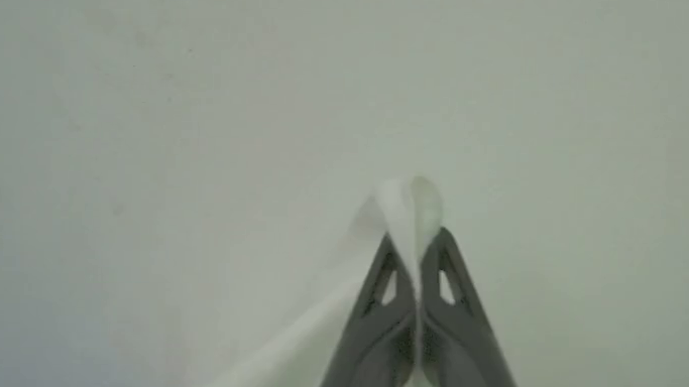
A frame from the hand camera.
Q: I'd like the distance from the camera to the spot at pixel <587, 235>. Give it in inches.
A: Roughly 5.9 in.
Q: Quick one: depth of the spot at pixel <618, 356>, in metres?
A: Roughly 0.135 m.
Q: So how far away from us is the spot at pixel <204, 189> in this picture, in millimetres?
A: Roughly 156 mm.
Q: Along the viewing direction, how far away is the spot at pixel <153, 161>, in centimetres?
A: Roughly 15.9 cm.
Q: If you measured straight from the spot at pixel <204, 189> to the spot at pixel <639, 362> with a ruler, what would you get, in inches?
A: Roughly 5.4 in.
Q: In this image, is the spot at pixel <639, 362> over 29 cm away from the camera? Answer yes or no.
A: No.
